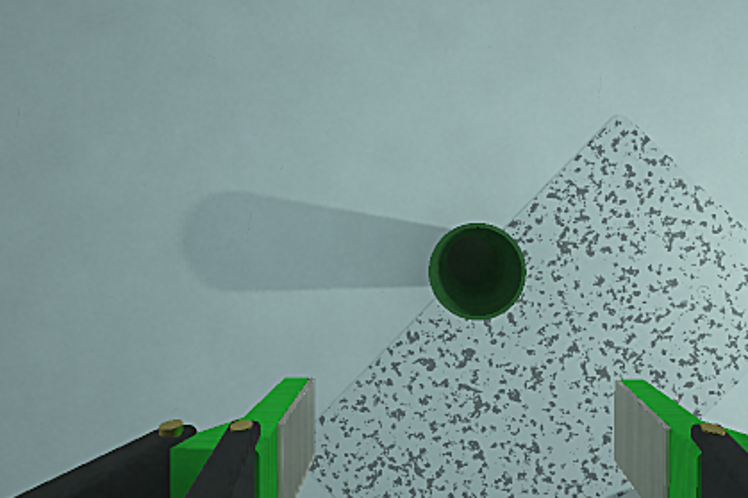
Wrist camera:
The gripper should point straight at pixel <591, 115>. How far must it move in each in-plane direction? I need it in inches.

right by 5.3 inches and up by 5.6 inches

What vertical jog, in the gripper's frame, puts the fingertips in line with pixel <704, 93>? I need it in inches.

up by 6.3 inches

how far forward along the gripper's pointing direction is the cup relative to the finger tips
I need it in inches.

10.9 inches

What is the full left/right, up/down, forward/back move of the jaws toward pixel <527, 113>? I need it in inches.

right by 3.0 inches, up by 5.7 inches and forward by 11.2 inches

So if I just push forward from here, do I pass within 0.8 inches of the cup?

no

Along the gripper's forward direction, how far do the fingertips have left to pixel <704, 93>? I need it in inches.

10.9 inches

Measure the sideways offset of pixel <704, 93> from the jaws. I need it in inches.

right by 9.2 inches

